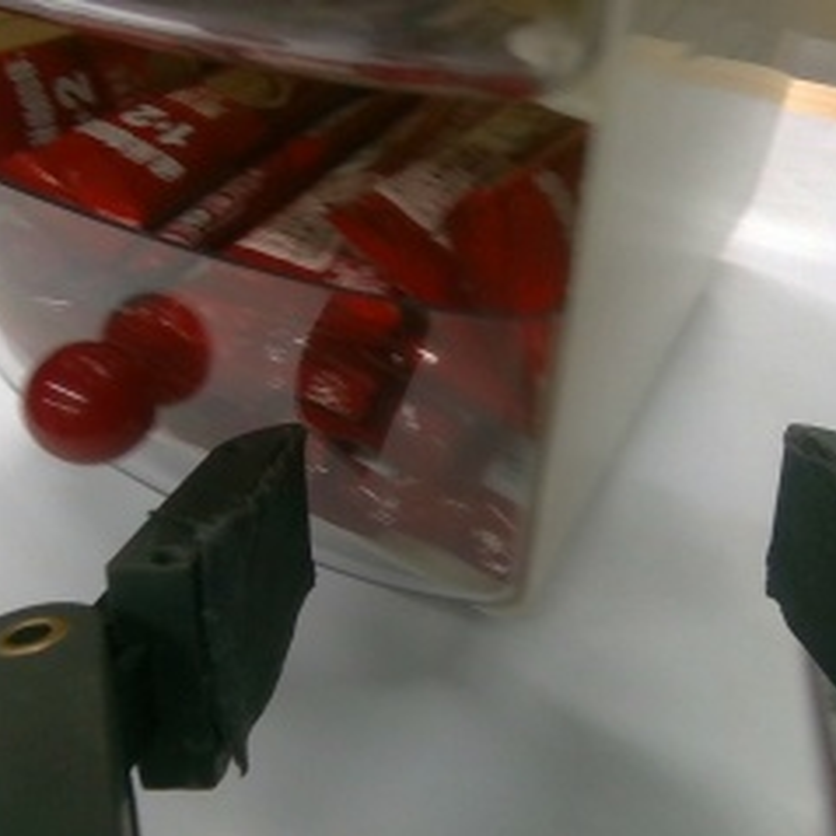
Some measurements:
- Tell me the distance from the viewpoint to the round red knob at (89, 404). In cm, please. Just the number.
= 10.1
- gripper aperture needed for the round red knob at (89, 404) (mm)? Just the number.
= 16
